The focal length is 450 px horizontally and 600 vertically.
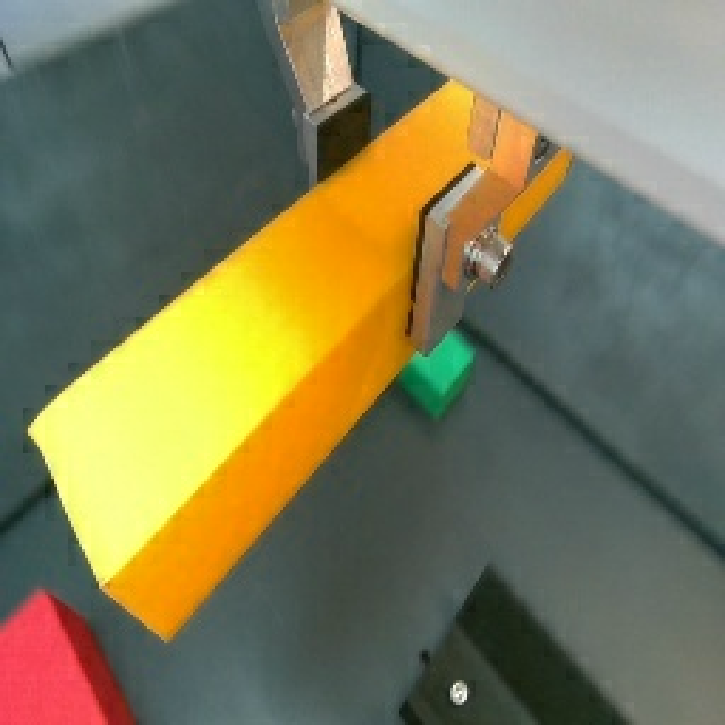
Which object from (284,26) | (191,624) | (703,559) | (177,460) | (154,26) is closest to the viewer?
(177,460)

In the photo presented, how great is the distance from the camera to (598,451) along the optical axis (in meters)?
0.373

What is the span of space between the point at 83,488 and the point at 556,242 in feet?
1.238

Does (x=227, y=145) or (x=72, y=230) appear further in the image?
(x=227, y=145)

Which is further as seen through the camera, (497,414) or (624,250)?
(497,414)

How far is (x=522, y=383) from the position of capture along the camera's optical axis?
403 mm

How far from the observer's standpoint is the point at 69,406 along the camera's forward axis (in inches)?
4.33

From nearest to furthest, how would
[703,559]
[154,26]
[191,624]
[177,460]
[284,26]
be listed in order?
[177,460], [284,26], [191,624], [703,559], [154,26]

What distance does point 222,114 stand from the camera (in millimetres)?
403

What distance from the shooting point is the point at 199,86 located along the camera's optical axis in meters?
0.391

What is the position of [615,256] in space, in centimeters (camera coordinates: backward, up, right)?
(-34.7, 6.5, 20.7)

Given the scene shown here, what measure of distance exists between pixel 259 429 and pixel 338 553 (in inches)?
9.44

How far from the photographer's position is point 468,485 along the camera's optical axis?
14.04 inches

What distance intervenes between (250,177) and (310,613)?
29.6 cm

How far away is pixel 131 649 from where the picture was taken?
11.67 inches

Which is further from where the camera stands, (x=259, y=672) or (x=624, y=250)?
(x=624, y=250)

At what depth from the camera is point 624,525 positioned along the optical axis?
0.344 m

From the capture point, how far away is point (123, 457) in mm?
104

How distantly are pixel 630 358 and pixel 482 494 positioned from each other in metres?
0.146

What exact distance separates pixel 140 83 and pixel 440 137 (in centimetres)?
31.1

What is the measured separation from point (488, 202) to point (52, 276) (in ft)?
1.137

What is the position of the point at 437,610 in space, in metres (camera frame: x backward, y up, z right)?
(-0.312, -0.130, 0.059)

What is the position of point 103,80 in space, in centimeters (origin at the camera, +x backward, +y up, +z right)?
(-35.1, 17.1, -20.0)
